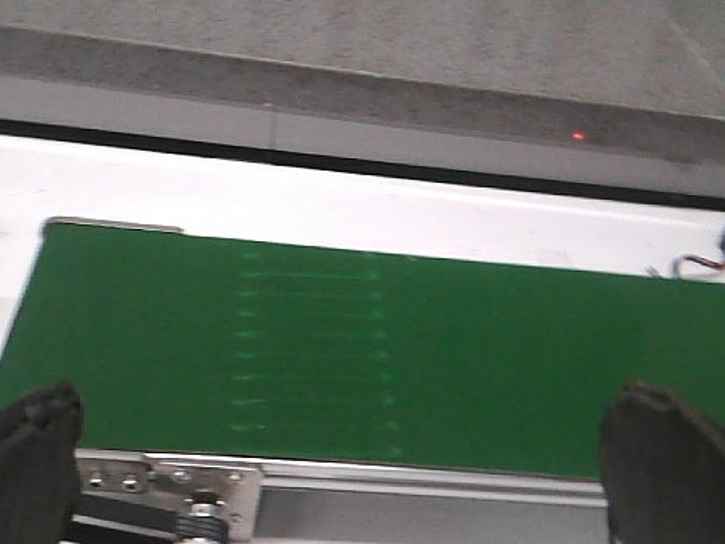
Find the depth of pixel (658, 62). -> Estimated at 66.4cm.
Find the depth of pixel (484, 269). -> Estimated at 46.6cm.
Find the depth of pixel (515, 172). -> Estimated at 65.0cm.
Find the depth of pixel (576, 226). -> Estimated at 63.1cm.
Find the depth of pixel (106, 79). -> Estimated at 56.3cm.
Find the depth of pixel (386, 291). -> Estimated at 43.9cm.
